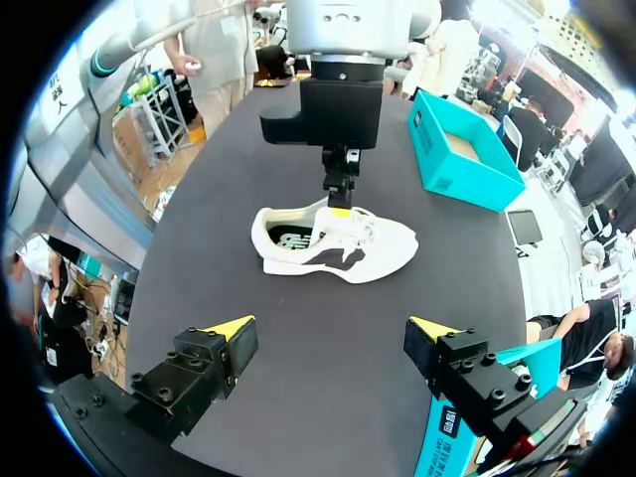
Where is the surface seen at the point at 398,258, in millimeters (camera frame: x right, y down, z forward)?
(116, 25, 353)

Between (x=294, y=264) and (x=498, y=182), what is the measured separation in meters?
0.54

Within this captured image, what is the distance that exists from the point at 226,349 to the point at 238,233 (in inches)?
13.94

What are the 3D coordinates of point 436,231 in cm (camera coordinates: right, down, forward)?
(24.1, -3.1, 44.1)

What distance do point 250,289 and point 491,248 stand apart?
580 mm

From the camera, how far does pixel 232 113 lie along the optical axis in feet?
1.90

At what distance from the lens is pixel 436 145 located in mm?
425

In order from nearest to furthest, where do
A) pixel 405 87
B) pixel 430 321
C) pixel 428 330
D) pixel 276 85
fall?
pixel 428 330 → pixel 430 321 → pixel 276 85 → pixel 405 87

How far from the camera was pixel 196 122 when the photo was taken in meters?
1.74

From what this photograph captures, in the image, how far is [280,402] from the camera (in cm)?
26.7

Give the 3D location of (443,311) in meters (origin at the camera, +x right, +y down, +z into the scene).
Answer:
(0.222, 0.134, 0.361)

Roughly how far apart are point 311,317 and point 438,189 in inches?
16.92

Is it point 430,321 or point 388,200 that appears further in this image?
point 388,200

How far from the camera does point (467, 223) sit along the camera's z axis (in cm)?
46.5

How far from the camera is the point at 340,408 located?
27.2cm

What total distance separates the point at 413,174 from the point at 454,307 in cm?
35.3

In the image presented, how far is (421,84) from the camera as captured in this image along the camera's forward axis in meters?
1.08

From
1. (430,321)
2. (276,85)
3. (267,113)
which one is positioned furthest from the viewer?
(276,85)

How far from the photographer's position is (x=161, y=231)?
0.37m

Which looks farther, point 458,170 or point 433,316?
point 458,170

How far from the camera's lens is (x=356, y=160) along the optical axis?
0.581 feet

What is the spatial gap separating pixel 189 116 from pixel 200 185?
7.652ft

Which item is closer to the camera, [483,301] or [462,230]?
[483,301]
